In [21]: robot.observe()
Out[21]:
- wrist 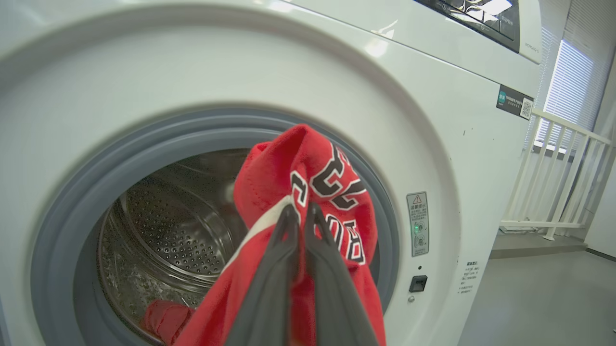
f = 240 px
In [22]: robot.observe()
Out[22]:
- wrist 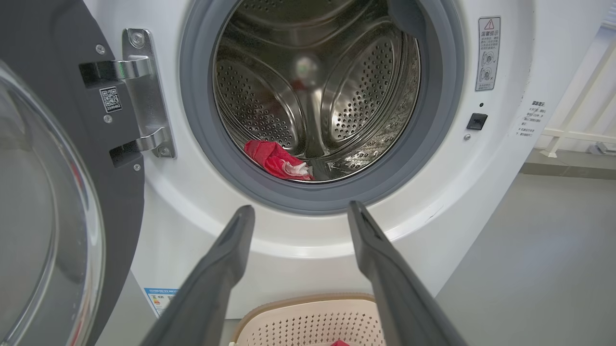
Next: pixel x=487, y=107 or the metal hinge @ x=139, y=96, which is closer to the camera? The metal hinge @ x=139, y=96 sits closer.
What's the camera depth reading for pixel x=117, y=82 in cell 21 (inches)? 5 inches, roughly.
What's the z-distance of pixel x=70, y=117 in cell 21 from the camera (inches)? Maybe 5 inches.
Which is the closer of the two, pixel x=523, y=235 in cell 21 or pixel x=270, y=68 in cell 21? Pixel x=270, y=68 in cell 21 is nearer.
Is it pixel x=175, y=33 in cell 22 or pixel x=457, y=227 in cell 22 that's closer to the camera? Pixel x=175, y=33 in cell 22 is closer.
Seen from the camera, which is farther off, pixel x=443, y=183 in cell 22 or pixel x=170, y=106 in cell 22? Pixel x=443, y=183 in cell 22 is further away.
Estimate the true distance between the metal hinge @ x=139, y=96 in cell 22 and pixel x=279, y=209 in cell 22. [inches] Roughly 9 inches.
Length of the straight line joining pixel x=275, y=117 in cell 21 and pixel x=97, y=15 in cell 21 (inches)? They're about 4 inches apart.
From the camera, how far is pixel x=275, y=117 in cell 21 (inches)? I'd say 7 inches.
